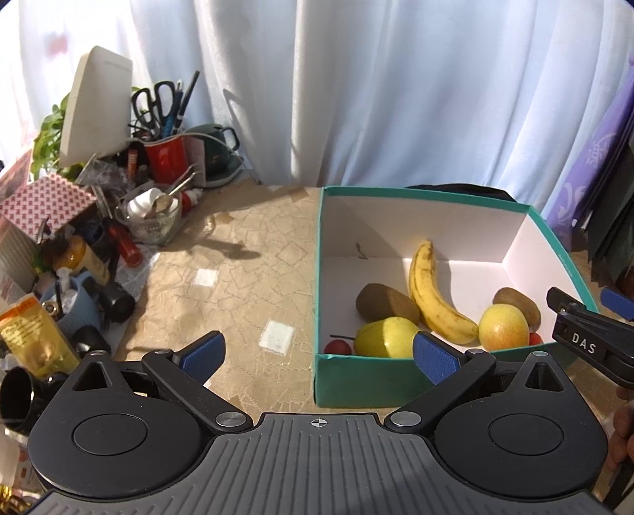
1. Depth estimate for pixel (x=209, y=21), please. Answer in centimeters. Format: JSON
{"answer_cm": 34}
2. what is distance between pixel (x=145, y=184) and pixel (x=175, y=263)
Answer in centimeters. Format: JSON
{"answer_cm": 16}
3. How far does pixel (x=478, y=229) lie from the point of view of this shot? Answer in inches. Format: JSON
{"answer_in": 14}
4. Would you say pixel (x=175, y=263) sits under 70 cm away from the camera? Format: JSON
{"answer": true}
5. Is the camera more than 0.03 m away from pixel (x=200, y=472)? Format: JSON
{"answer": true}
